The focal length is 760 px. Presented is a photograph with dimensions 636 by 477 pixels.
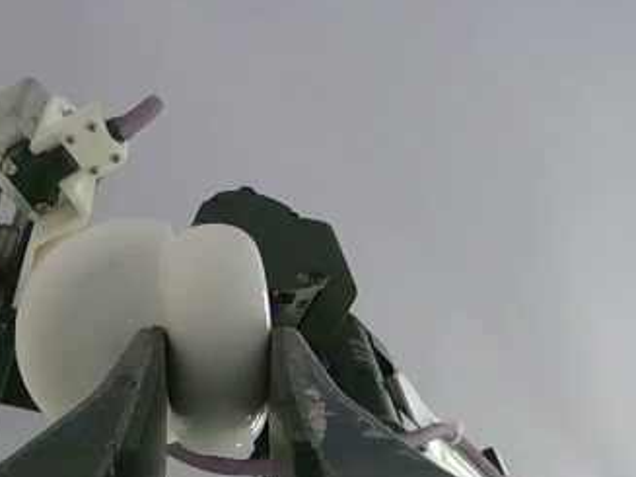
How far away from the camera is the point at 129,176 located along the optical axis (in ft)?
2.515

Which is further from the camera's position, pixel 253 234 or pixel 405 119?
pixel 405 119

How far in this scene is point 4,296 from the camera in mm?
280

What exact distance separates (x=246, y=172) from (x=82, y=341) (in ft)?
2.156

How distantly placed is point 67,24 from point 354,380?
52.9cm

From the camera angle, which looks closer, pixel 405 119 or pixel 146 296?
pixel 146 296

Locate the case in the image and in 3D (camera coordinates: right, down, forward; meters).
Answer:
[98, 324], at (-0.044, 0.017, 0.148)

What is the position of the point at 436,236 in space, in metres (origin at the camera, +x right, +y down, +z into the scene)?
(0.132, -0.002, 0.880)

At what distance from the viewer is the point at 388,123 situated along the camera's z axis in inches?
32.68

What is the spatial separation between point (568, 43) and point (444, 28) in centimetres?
14.8

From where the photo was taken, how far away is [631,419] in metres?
1.023

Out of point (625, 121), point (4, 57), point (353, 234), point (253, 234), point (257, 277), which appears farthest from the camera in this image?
point (625, 121)

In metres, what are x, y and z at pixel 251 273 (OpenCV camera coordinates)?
(-0.013, 0.007, 0.141)

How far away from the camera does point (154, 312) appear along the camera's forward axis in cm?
14.9

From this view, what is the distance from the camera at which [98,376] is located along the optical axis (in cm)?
14.8

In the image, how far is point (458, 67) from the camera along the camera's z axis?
0.836 metres

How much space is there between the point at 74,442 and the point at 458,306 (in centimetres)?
84.8

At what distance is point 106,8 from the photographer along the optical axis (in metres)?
0.720
